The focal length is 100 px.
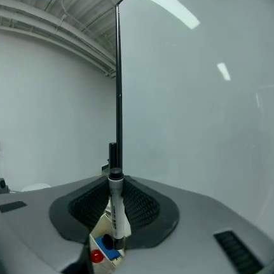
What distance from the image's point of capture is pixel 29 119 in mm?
700

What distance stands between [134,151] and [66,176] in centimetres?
158.3

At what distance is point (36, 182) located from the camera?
771 mm

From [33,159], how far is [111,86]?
2.189 m

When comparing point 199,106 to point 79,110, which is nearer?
point 199,106

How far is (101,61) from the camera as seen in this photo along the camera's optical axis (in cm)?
161.7

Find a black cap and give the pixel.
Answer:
(115, 174)

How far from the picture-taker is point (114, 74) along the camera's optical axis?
1.981 metres

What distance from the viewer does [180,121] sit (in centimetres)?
13.8

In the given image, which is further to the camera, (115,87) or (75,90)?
(115,87)

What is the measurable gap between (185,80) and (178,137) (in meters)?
0.083

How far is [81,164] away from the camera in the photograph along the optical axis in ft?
4.762

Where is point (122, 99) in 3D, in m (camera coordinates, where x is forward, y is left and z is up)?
(0.214, 0.033, 0.089)

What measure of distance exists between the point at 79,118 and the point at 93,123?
310 mm

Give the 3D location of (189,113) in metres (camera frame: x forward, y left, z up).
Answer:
(0.128, -0.074, 0.031)

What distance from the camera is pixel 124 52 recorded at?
195 millimetres

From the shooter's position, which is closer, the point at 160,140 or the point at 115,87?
the point at 160,140

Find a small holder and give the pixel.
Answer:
[102, 263]

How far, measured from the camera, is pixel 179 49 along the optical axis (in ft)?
0.388
